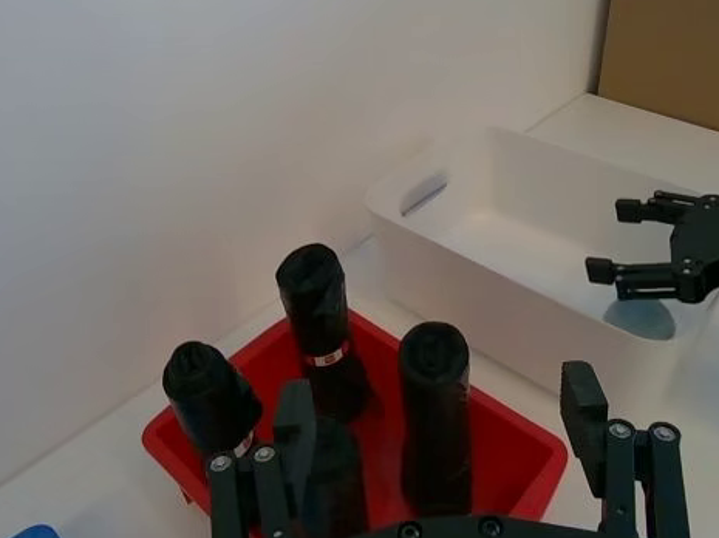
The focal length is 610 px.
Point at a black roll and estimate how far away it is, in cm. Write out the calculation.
Position in the image: (435, 347)
Opposite edges: (405, 419), (466, 418)
Size in pixels = √((466 − 405)² + (419 − 418)²) = 61 px
Actual size ≈ 3.7 cm
Depth = focal length × actual size / size in pixels = 610 × 3.7 / 61 = 37.0 cm
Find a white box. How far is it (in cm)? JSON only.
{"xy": [490, 223], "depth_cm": 69.6}
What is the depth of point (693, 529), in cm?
42.0
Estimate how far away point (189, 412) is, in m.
0.345
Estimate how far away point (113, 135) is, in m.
0.432
